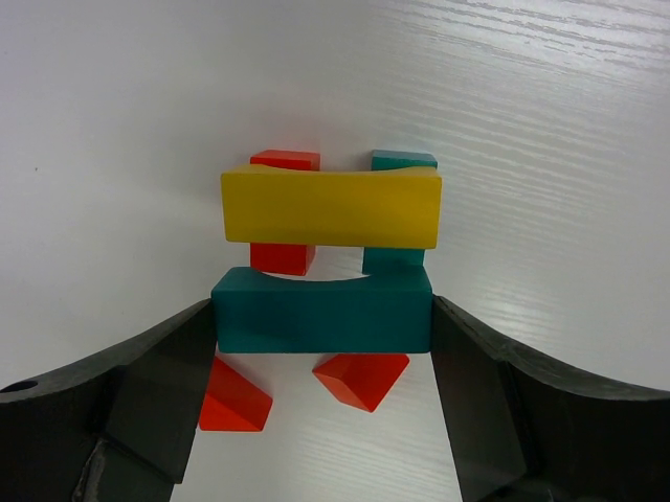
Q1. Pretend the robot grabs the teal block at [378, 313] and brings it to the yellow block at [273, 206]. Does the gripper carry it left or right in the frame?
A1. Left

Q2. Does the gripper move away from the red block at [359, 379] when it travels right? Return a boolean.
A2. False

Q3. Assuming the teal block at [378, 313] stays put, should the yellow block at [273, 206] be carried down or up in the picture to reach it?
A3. Down

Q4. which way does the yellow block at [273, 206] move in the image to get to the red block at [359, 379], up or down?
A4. Down

